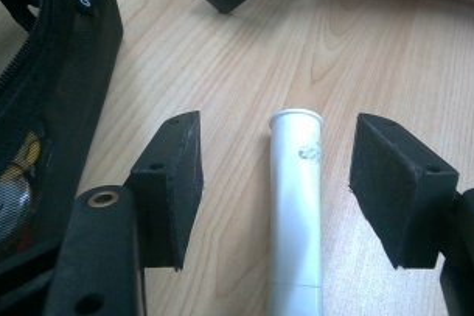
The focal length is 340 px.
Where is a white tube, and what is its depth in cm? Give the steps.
Pixel: (297, 200)
Opposite edges: (272, 212), (319, 212)
Span in pixels = 319 - 272 = 47 px
Physical span ≈ 1.9 cm
Depth = focal length × physical span / span in pixels = 340 × 1.9 / 47 = 13.7 cm
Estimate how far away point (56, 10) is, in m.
0.12
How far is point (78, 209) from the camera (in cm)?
6.7
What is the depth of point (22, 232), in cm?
13.4
